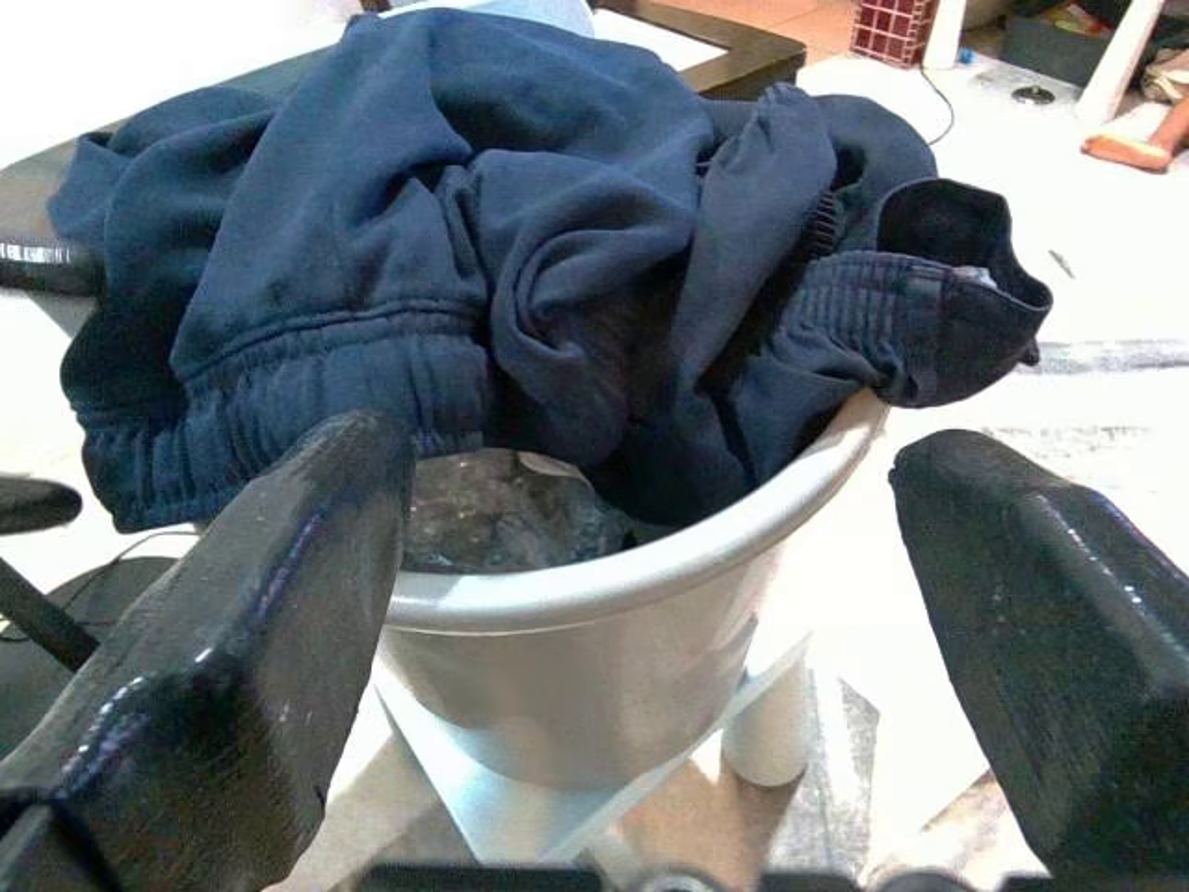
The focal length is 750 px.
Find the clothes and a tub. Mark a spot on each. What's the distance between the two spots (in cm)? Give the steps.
Clothes: at (541, 244), depth ≈ 22.5 cm
Tub: at (614, 616), depth ≈ 22.9 cm
Difference across the image ≈ 11.6 cm
Depth difference = 22.9 − 22.5 = 0.4 cm
Distance = √(difference across the image² + depth difference²) = √(11.6² + 0.4²) = 11.6 cm
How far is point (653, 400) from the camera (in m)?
0.25
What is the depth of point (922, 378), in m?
0.26
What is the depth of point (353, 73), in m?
0.27
